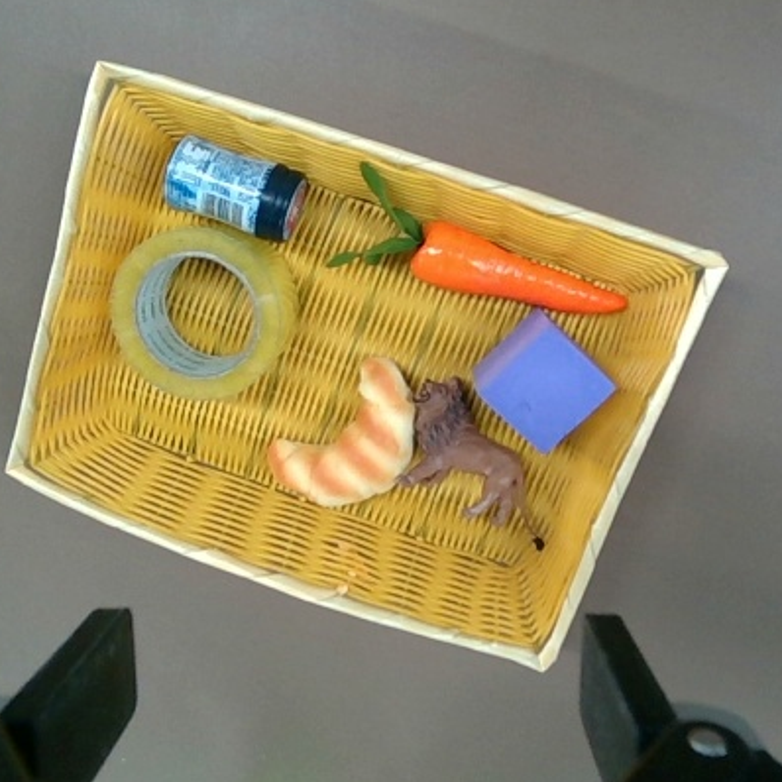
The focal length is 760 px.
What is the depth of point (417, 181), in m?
0.455
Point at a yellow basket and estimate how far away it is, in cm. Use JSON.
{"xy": [156, 464], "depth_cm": 54.5}
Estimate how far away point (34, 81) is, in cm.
51.2
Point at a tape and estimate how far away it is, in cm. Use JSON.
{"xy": [160, 352], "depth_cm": 49.6}
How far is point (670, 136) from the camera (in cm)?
49.1
